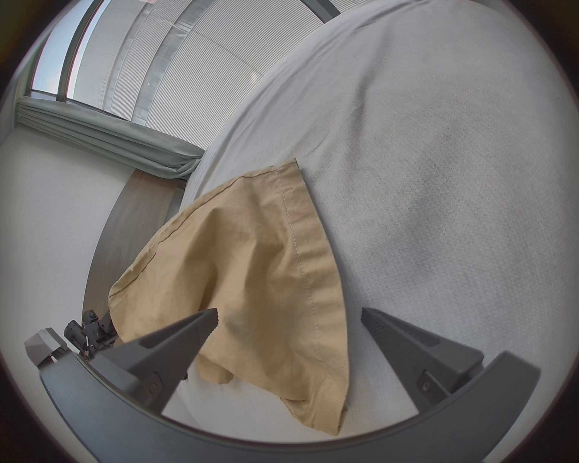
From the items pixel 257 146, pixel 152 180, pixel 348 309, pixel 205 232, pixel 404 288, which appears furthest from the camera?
pixel 152 180

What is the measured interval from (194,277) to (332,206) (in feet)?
0.39

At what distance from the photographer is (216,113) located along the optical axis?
0.90 m

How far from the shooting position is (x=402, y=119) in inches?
3.40

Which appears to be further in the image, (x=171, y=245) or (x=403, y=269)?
(x=171, y=245)

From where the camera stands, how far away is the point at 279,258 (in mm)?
103

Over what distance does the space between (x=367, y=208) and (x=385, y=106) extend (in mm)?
98

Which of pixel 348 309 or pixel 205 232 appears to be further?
pixel 205 232

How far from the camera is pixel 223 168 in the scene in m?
0.40

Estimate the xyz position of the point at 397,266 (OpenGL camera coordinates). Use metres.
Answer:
(0.061, -0.020, -0.076)

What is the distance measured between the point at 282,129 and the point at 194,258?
0.719 ft

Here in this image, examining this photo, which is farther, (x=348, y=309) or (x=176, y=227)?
(x=176, y=227)

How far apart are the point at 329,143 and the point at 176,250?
0.18 m

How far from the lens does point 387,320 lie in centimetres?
6.1

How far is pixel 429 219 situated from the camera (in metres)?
0.07

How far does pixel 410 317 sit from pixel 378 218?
0.200 feet

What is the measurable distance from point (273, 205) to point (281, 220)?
0.02 meters

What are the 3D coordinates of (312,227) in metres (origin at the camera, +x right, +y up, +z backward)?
(0.017, 0.003, -0.110)

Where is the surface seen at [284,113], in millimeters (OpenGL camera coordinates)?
(-8, 205, -232)

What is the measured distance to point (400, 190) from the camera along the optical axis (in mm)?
83

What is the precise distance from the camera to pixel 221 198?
0.450 feet

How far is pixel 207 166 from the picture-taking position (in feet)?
2.13

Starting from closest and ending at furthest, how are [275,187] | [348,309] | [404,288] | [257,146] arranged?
[404,288]
[348,309]
[275,187]
[257,146]
